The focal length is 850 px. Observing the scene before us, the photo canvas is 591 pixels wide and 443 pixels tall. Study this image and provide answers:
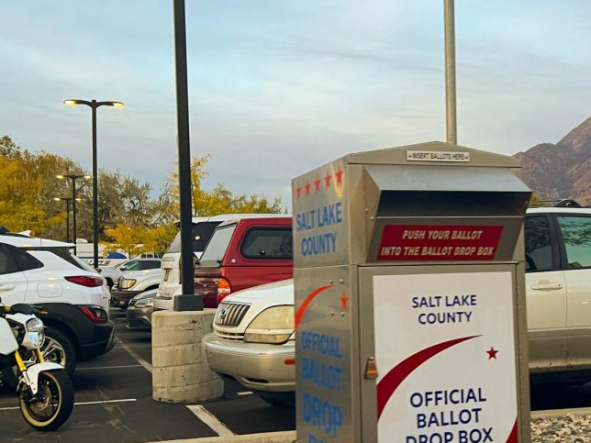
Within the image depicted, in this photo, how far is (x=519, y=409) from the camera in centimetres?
351

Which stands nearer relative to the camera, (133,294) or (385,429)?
(385,429)

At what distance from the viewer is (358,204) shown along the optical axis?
330cm

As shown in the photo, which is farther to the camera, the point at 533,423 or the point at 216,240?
the point at 216,240

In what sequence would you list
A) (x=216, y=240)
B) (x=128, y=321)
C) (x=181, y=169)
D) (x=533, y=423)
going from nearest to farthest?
(x=533, y=423) < (x=181, y=169) < (x=216, y=240) < (x=128, y=321)

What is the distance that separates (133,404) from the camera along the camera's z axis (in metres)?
8.43

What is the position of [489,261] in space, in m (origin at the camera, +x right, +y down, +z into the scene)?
(0.81, 0.17, 3.48)

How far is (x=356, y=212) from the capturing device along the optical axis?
3.30 metres

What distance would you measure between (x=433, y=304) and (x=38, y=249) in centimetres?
698

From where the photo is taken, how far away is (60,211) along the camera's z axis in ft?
249

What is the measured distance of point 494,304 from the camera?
11.5 ft

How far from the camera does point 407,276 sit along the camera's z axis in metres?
3.37

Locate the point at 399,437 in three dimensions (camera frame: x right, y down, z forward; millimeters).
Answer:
(413, 859, 3330)

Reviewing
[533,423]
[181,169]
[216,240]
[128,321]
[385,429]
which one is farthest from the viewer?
[128,321]

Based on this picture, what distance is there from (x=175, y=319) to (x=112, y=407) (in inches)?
42.6

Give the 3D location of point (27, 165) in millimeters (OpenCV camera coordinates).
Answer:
(-23157, -4843, 75675)

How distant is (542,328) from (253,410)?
2755 millimetres

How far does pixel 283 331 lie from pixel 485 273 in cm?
343

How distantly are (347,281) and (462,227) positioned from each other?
515mm

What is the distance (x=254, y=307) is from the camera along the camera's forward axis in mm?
6939

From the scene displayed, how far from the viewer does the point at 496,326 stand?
11.5 ft

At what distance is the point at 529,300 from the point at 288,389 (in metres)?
2.29

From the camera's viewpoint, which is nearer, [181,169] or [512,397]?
[512,397]
